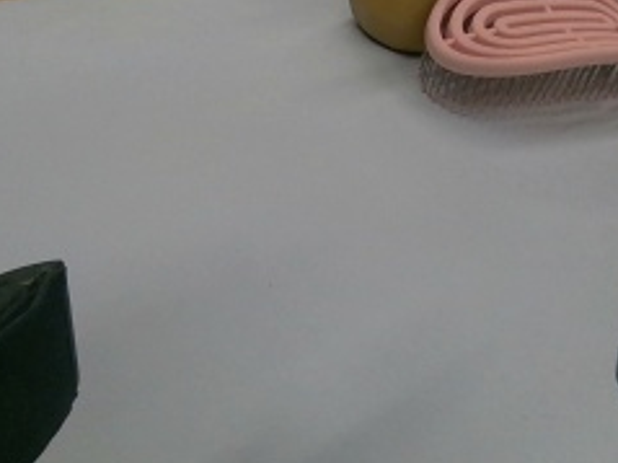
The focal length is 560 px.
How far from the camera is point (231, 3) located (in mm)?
337

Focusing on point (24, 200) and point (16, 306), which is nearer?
point (16, 306)

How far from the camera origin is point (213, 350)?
0.16m

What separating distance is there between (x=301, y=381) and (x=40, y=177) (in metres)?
0.13

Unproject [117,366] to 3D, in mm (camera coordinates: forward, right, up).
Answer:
(150, -52, -37)

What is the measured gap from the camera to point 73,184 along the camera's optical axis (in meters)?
0.20

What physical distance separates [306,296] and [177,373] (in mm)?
46

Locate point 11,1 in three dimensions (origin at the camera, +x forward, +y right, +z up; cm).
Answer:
(32.2, -17.4, 13.4)

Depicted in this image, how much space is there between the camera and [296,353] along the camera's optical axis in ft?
0.52

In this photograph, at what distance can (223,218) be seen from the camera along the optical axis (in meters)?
0.20

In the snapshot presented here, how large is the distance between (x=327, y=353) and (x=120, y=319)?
61 mm

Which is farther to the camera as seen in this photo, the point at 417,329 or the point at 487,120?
the point at 487,120

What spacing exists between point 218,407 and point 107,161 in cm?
11.7

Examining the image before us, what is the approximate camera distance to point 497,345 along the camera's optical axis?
166mm

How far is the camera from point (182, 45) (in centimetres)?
29.4

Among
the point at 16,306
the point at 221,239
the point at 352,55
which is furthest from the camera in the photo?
the point at 352,55

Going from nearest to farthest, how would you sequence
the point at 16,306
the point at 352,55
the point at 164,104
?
1. the point at 16,306
2. the point at 164,104
3. the point at 352,55

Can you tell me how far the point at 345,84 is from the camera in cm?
27.4

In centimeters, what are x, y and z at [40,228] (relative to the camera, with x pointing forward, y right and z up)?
(18.7, -9.1, 0.1)

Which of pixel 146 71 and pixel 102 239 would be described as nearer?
pixel 102 239

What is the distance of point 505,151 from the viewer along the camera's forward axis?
0.24 m

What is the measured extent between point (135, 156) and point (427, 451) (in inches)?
6.01

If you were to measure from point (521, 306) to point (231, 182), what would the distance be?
0.362ft
